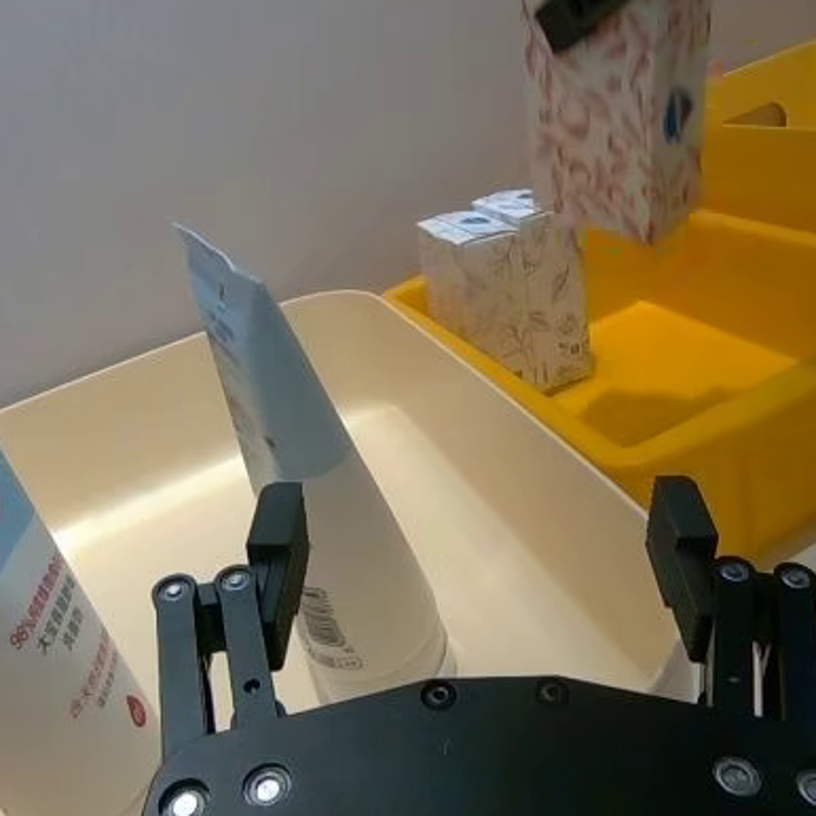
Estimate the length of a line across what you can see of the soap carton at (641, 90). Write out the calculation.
Actual size ≈ 5.9 cm
Edges: (527, 85), (703, 94)
Size in the image = √((703 - 527)² + (94 - 85)²) = 176 px
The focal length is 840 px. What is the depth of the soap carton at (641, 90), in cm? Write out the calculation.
Distance = focal length · actual size / size in the image = 840 · 5.9 / 176 = 28.2 cm
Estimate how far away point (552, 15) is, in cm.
25.7
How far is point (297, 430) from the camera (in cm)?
22.6
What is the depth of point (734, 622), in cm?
14.7
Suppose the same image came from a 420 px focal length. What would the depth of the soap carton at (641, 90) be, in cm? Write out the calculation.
Distance = focal length · actual size / size in the image = 420 · 5.9 / 176 = 14.1 cm
